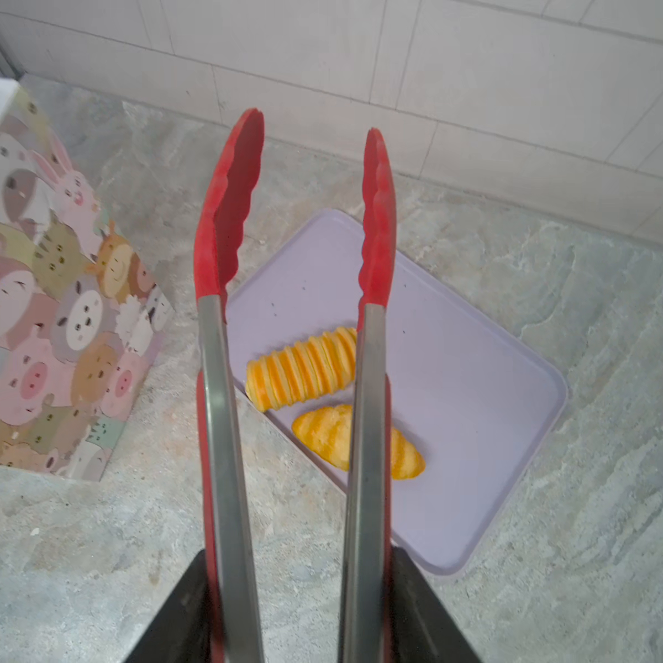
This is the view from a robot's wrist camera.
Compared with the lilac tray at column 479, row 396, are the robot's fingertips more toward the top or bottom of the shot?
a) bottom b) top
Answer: a
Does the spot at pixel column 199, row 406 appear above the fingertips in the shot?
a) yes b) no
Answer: a
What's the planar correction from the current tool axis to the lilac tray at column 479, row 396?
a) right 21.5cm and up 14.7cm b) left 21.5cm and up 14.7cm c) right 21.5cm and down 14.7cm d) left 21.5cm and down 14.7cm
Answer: c
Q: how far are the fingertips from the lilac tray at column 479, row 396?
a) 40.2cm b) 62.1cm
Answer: a
